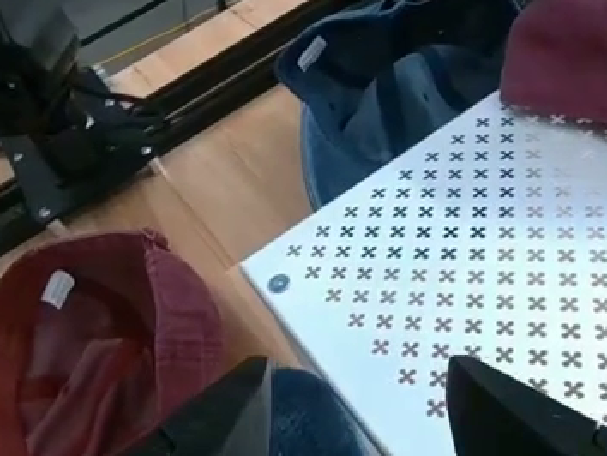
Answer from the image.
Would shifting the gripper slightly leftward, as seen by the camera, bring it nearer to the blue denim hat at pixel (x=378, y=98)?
no
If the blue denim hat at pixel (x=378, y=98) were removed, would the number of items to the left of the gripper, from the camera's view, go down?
no
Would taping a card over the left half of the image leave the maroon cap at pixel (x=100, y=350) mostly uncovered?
no
